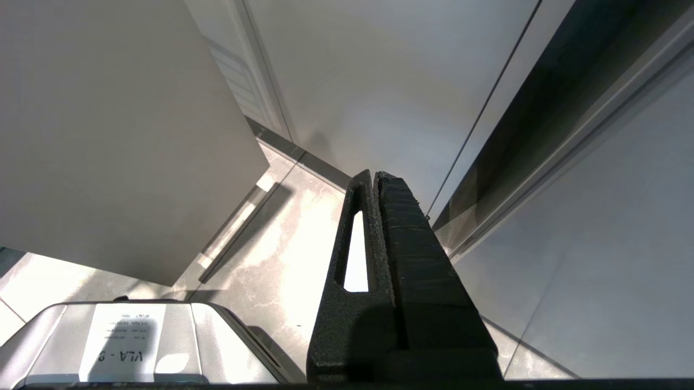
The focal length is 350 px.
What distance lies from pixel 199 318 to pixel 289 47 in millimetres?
391

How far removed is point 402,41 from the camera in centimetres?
34.4

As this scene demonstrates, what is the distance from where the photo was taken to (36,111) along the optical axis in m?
0.289

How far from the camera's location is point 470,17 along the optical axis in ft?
0.925

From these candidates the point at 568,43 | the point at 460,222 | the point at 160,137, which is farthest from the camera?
the point at 460,222

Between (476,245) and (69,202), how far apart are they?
0.464m

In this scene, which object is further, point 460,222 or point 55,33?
point 460,222

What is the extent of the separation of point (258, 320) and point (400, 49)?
0.612 m

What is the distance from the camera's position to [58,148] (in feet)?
1.052

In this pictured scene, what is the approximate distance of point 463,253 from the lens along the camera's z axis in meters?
0.495

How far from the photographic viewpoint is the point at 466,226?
0.506 meters

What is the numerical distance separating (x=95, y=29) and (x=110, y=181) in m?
0.166

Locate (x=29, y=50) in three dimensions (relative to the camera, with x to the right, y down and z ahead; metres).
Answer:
(-0.247, -0.113, 0.266)

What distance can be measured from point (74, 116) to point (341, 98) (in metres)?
0.309

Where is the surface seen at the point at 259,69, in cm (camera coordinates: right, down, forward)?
(-14.5, -20.9, 56.4)

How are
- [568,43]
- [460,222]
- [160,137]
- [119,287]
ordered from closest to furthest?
[568,43] → [160,137] → [460,222] → [119,287]

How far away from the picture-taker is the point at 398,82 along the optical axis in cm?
39.9

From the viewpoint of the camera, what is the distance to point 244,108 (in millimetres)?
752

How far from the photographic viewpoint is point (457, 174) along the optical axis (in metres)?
0.495

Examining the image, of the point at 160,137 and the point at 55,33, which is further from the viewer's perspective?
the point at 160,137

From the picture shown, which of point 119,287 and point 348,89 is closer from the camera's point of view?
point 348,89

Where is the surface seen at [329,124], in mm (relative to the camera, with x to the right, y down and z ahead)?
(-33, -123, 590)

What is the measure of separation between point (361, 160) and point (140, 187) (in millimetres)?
352
